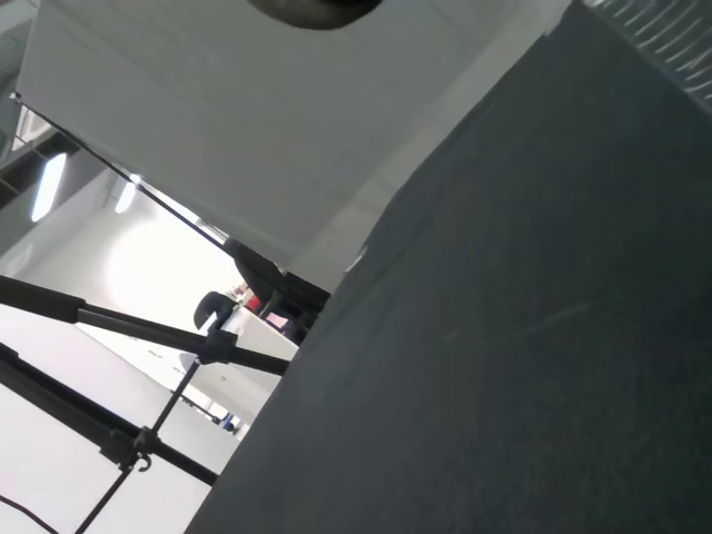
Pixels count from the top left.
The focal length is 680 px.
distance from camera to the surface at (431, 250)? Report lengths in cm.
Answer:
49
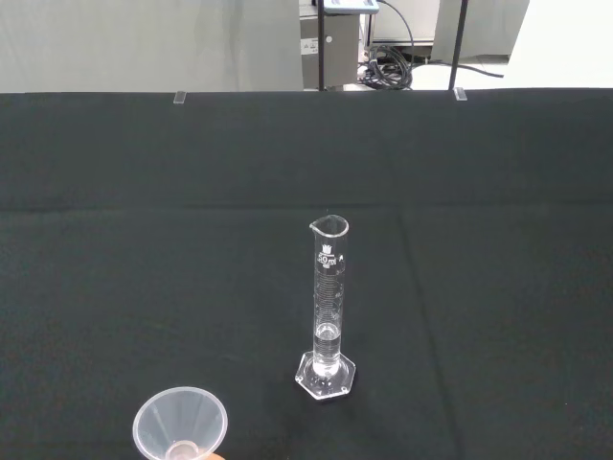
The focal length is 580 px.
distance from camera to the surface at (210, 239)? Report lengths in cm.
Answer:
75
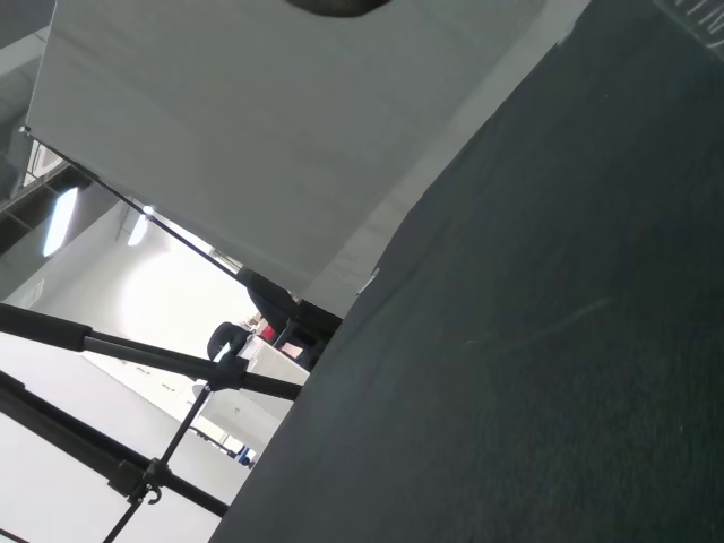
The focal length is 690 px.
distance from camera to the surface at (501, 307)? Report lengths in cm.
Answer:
30
